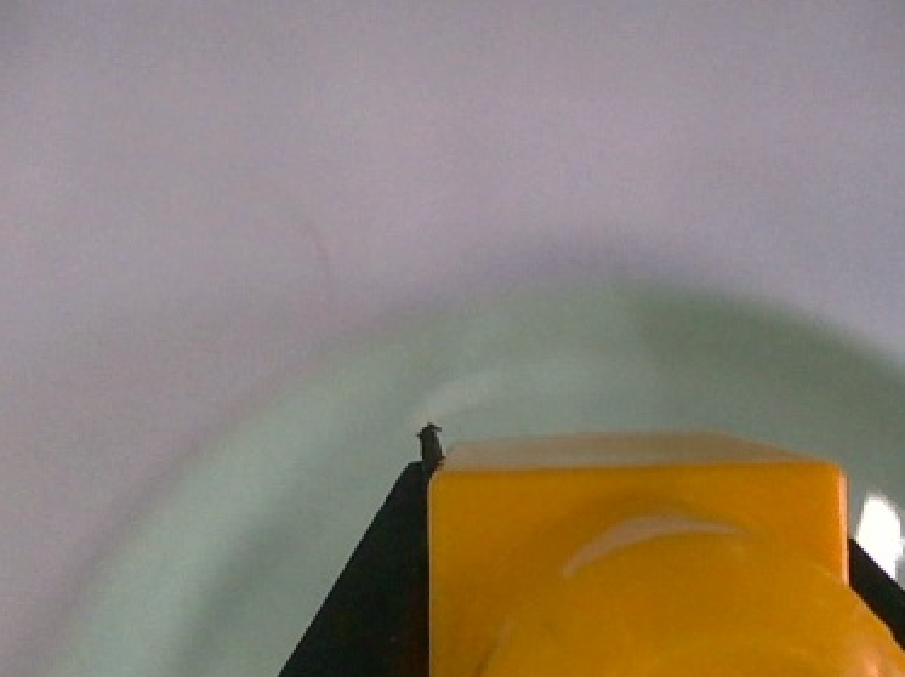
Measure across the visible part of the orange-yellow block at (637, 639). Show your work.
Actual size: about 3.0 cm
Opposite edges: (433, 639), (891, 639)
Size in pixels = 891 - 433 = 458 px
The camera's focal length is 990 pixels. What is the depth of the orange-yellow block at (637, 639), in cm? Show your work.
Depth = focal length * actual size / size in pixels = 990 * 3.0 / 458 = 6.5 cm
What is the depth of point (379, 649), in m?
0.069
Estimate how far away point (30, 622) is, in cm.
16.0
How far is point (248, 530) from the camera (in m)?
0.160
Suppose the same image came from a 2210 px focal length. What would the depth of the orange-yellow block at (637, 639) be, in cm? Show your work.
Depth = focal length * actual size / size in pixels = 2210 * 3.0 / 458 = 14.5 cm
